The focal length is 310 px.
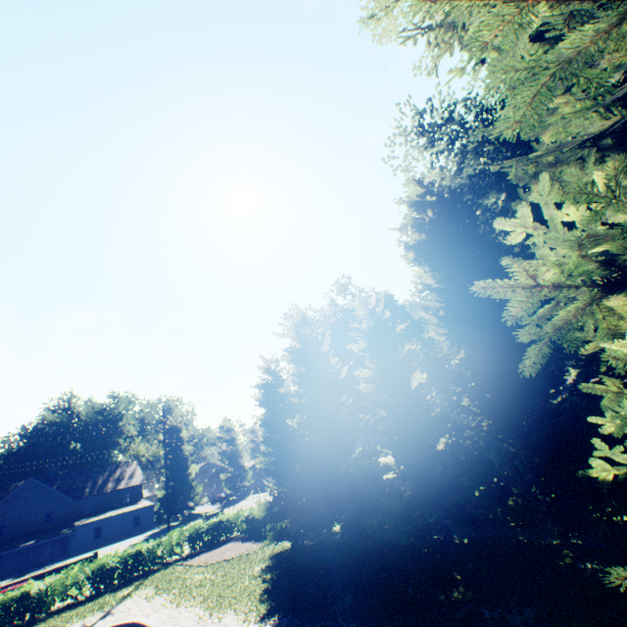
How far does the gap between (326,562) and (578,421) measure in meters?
12.9

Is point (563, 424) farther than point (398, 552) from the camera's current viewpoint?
No

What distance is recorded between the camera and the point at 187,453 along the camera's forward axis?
51.3 meters

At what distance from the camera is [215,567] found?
62.1ft

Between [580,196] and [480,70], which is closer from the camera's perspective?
[580,196]

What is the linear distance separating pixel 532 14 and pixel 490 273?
38.7 ft

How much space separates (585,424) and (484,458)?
10.1 ft

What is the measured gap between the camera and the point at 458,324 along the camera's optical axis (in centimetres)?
1313

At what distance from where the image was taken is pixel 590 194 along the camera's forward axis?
2.94 metres

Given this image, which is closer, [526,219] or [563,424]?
[526,219]

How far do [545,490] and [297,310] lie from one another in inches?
612

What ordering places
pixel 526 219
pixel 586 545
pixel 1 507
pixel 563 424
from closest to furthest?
pixel 526 219 < pixel 563 424 < pixel 586 545 < pixel 1 507

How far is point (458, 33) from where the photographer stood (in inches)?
328

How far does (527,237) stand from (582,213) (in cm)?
1654

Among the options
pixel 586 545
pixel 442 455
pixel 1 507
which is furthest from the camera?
pixel 1 507

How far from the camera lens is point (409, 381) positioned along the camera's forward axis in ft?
51.4

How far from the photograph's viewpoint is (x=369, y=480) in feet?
54.5

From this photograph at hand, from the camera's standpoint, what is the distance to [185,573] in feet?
64.4

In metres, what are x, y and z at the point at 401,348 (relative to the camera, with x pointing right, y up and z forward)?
(4.68, -1.86, 16.75)

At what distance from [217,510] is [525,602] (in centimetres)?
4308

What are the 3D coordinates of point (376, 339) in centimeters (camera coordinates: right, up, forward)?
(330, -136, 1638)

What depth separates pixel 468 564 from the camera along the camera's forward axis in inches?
450

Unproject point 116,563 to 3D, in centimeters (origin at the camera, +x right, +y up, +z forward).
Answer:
(-1398, -1773, 2220)
